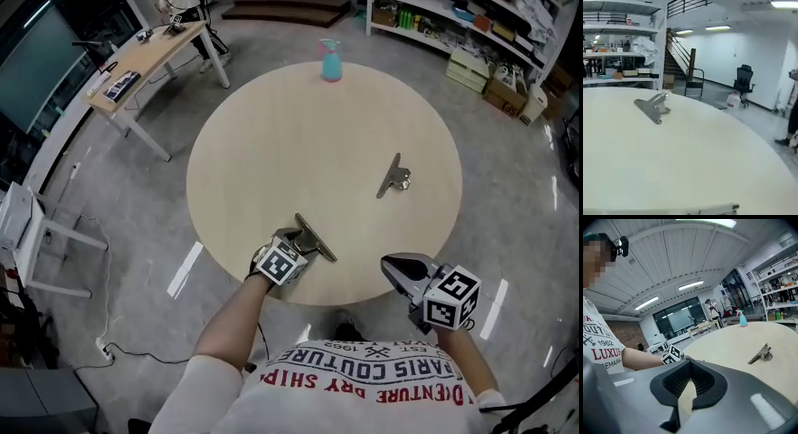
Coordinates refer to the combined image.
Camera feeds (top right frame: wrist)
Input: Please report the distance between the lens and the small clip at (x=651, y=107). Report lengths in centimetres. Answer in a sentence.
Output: Along the camera's viewing axis, the small clip at (x=651, y=107) is 37.6 cm out.
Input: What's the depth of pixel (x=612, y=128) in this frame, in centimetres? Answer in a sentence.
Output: Pixel (x=612, y=128) is at a depth of 26.3 cm.
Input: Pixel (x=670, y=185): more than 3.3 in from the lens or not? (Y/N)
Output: Y
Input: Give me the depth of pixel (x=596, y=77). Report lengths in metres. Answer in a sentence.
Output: In this image, the depth of pixel (x=596, y=77) is roughly 2.146 m.
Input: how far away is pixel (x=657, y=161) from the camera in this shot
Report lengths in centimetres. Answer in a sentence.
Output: The camera sees pixel (x=657, y=161) at a depth of 19.1 cm.
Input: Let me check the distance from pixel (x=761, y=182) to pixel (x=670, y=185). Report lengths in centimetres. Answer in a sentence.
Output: As the crow flies, pixel (x=761, y=182) to pixel (x=670, y=185) is 13.6 cm.
